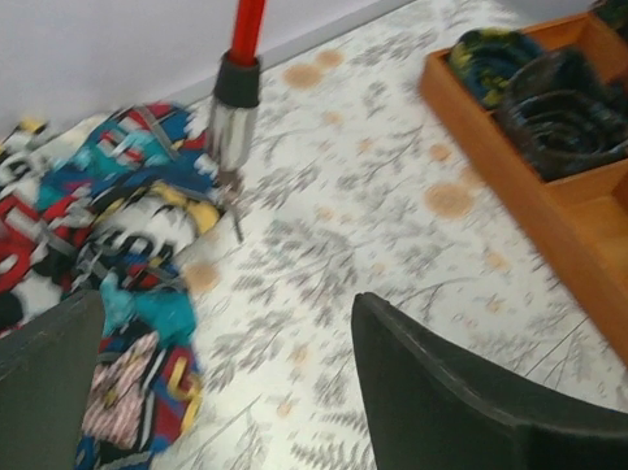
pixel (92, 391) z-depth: 335mm
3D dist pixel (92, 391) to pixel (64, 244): 105mm
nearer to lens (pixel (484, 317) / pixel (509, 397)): pixel (509, 397)
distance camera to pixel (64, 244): 372mm
